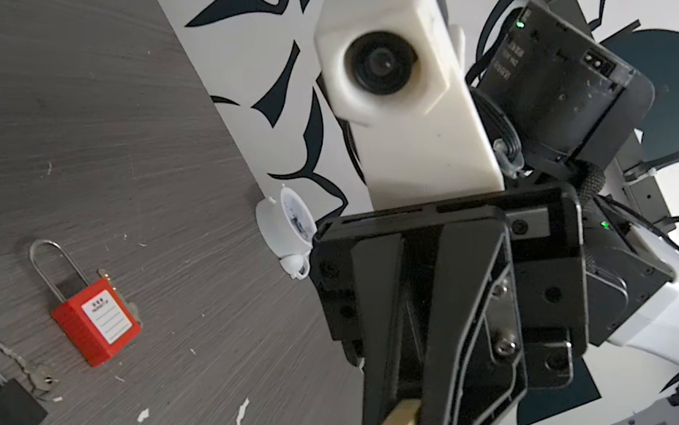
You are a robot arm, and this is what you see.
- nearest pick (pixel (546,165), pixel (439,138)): pixel (439,138)
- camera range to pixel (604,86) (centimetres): 21.8
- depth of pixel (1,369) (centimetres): 28.2
